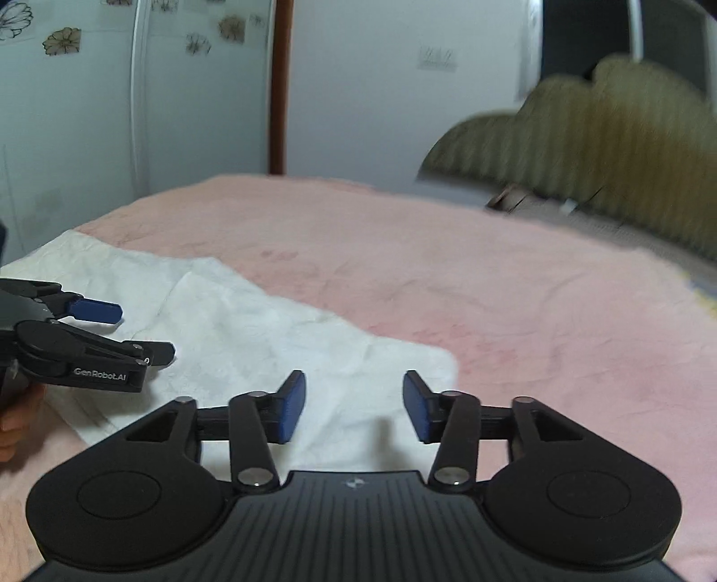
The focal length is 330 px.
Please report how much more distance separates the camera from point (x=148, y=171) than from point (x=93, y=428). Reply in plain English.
The extra depth of point (x=148, y=171) over point (x=93, y=428) is 75.3 centimetres.
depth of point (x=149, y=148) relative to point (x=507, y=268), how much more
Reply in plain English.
The difference in camera distance, point (x=149, y=148) minus point (x=507, y=268), is 42.4 centimetres.
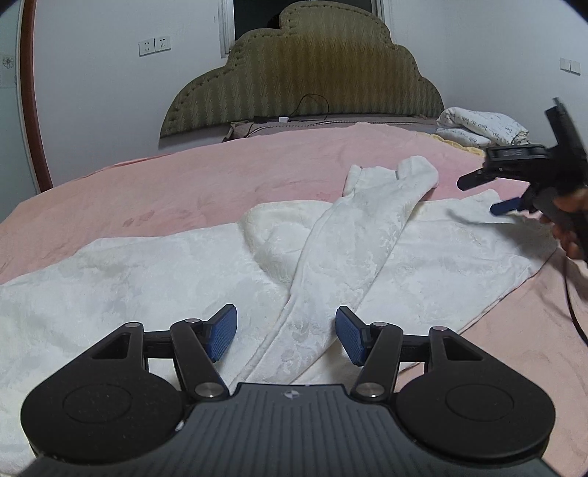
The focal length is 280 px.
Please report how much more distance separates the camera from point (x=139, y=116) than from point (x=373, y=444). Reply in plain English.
The extra depth of point (x=139, y=116) over point (x=373, y=444) is 114.4 centimetres.
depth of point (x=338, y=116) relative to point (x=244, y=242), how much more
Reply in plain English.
The difference in camera distance, point (x=338, y=116) minus point (x=244, y=242), is 138.3 centimetres.
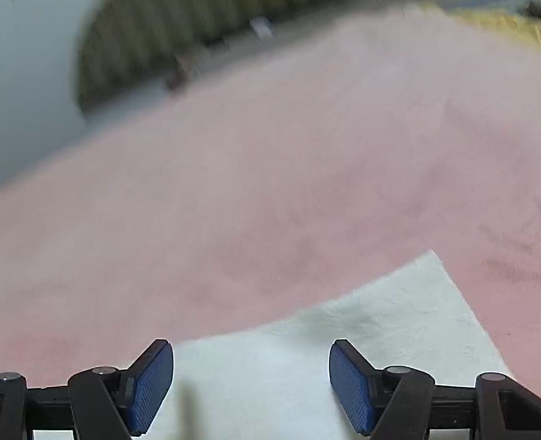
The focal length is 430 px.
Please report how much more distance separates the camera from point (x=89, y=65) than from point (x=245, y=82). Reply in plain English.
The extra depth of point (x=89, y=65) over point (x=245, y=82) is 71.9 centimetres.
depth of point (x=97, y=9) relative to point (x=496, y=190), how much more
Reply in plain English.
The difference in camera distance, point (x=97, y=9) minus point (x=496, y=190), is 100.3 centimetres.
